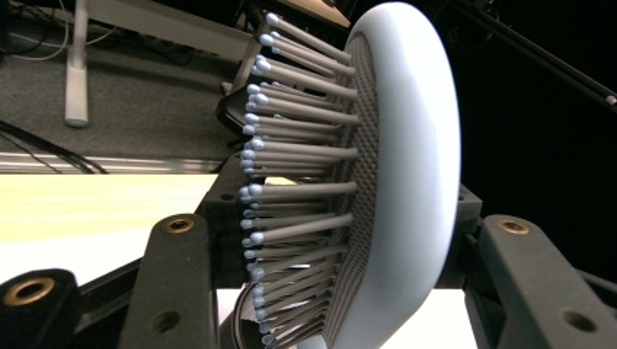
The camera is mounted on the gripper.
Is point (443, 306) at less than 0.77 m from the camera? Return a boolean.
true

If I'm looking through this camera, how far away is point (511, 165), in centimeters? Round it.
about 101 cm

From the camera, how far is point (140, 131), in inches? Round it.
about 52 in

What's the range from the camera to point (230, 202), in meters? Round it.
about 0.08 m

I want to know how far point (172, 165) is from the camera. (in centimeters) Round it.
about 128 cm

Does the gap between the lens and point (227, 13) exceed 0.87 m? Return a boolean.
true

